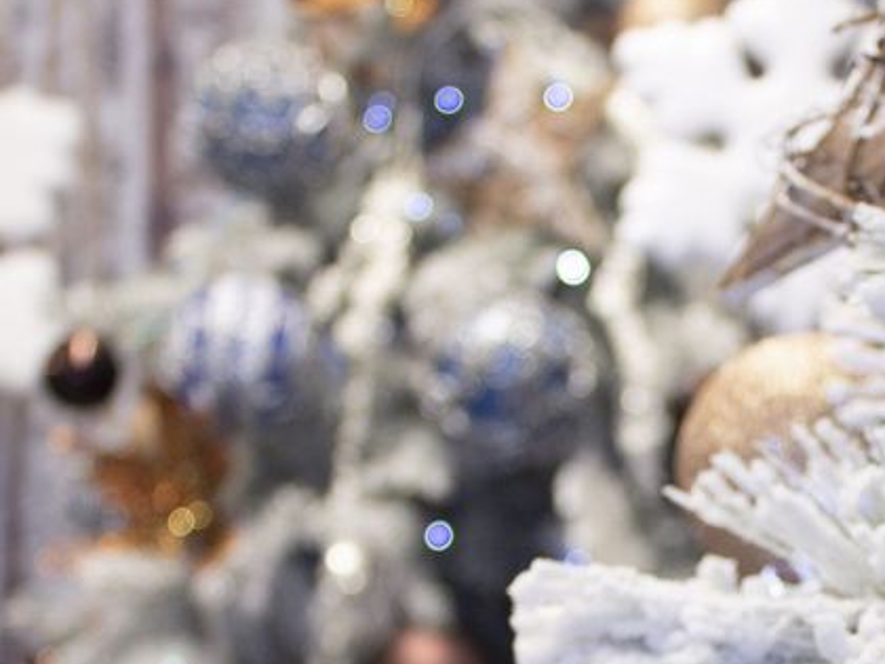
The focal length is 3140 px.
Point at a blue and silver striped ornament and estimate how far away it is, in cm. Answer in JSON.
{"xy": [241, 350], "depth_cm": 149.3}
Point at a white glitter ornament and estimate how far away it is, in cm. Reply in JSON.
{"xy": [270, 119], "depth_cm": 153.6}
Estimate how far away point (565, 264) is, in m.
1.52
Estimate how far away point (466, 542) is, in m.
1.60
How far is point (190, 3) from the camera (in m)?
1.82
